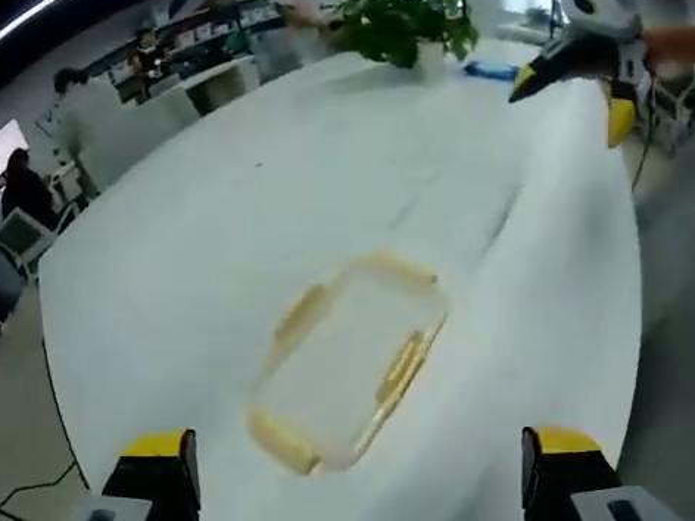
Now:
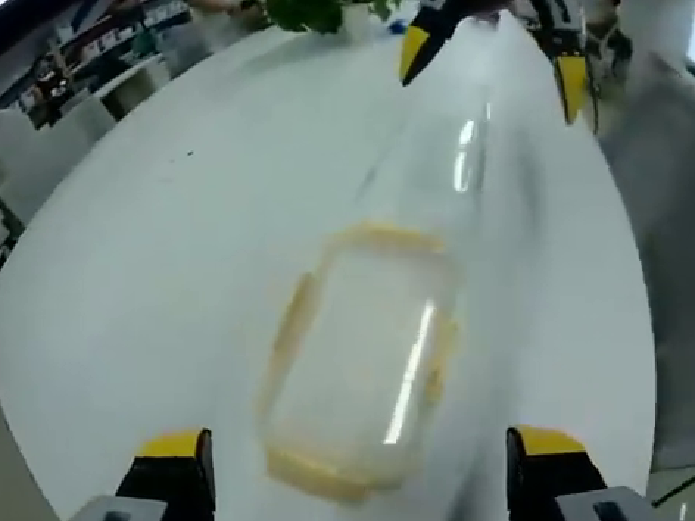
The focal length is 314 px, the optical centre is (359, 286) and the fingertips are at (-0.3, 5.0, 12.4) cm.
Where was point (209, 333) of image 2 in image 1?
[235, 319]
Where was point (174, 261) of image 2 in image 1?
[224, 252]
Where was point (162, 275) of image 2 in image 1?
[211, 263]
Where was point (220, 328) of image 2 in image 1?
[243, 317]
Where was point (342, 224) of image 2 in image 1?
[372, 247]
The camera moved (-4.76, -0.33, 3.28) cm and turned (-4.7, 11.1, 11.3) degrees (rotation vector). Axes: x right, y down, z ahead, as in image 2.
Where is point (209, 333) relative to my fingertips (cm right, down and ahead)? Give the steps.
Match in image 1: (235, 319)
Lens distortion: too large to triangulate
Estimated depth ≈ 22.9 cm
Right of the camera ≈ -12.0 cm
Down from the camera ≈ 3.8 cm
Offset = (right, down, depth) - fingertips = (-12.0, 3.8, 22.9) - (-0.3, 5.0, 12.4) = (-11.7, -1.2, 10.5) cm
Between the fingers? no
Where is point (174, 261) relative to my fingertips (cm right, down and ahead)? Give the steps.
Match in image 1: (224, 252)
Lens distortion: too large to triangulate
Estimated depth ≈ 27.7 cm
Right of the camera ≈ -18.7 cm
Down from the camera ≈ -2.5 cm
Offset = (right, down, depth) - fingertips = (-18.7, -2.5, 27.7) - (-0.3, 5.0, 12.4) = (-18.4, -7.5, 15.3) cm
Between the fingers? no
